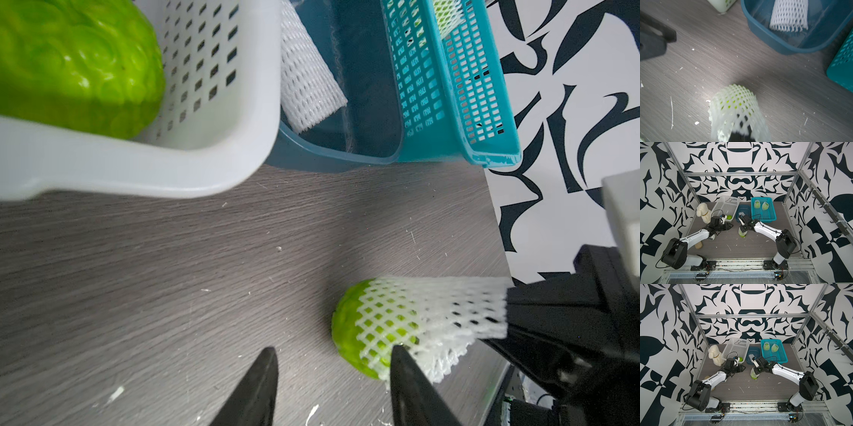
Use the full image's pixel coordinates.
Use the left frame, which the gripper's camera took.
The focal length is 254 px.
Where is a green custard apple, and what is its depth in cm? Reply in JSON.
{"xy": [346, 332], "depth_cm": 19.4}
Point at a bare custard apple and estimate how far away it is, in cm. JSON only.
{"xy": [57, 66], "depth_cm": 8.9}
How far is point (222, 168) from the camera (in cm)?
8.3
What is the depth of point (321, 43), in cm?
28.1
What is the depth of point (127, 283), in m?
0.141
